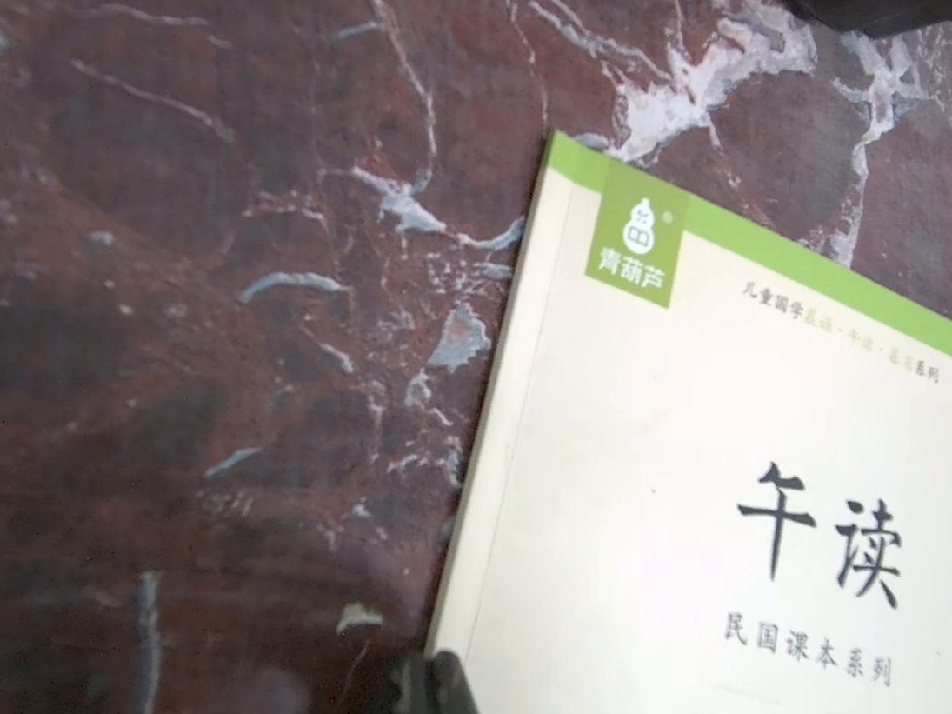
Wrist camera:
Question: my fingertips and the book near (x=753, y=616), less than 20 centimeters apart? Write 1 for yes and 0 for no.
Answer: 1

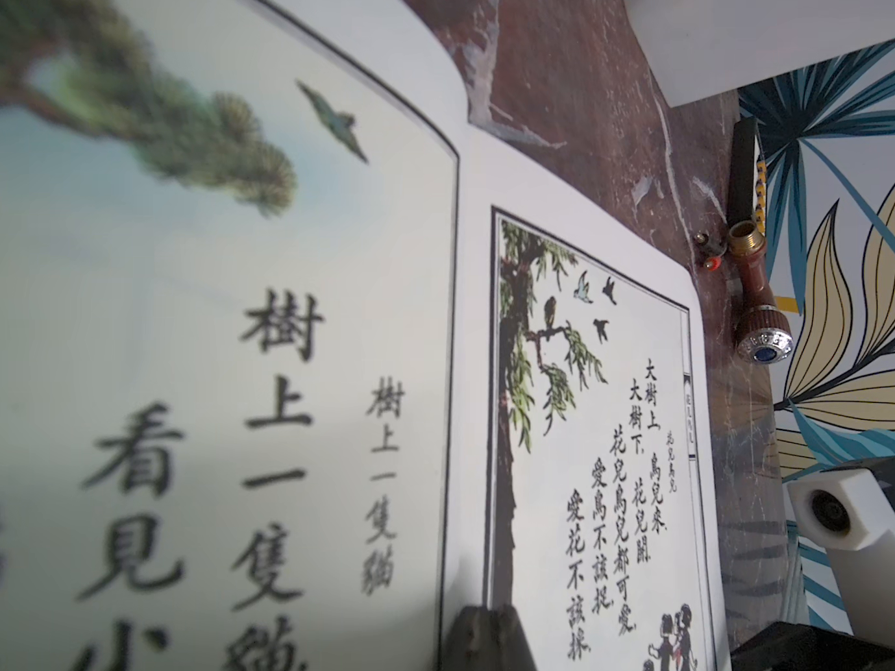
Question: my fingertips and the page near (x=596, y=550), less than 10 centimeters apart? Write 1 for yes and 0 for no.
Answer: 1

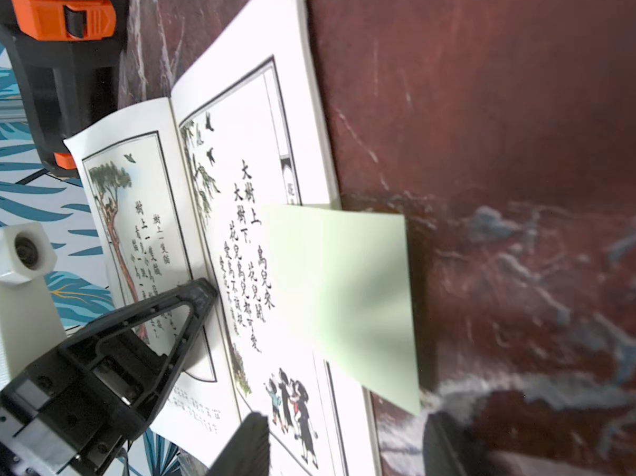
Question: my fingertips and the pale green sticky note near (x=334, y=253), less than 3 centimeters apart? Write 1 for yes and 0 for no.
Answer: 0

